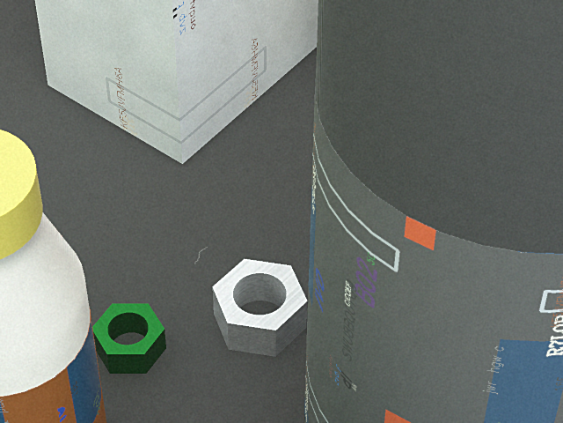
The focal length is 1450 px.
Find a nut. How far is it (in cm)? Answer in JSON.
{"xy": [254, 288], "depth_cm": 45.4}
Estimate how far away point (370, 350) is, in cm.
31.3
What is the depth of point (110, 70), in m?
0.49
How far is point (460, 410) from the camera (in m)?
0.31
